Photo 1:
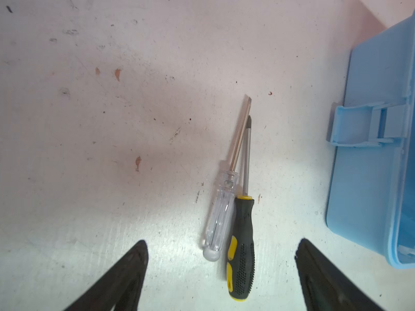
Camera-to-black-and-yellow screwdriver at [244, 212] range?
Looking through the camera, the black-and-yellow screwdriver at [244, 212] is about 16.2cm away.
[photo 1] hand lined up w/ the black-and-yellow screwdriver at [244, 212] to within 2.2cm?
No
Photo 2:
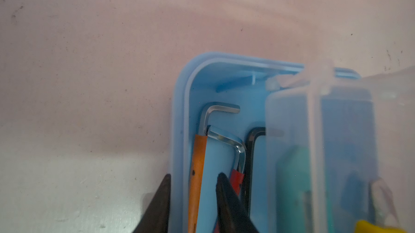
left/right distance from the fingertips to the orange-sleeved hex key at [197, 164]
The sideways correction needed to align the end effector with the orange-sleeved hex key at [197, 164] is 0.5cm right.
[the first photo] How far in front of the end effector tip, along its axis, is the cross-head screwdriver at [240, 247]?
Measured along the approach axis, the fingertips are short of the cross-head screwdriver at [240, 247] by 4.2cm.
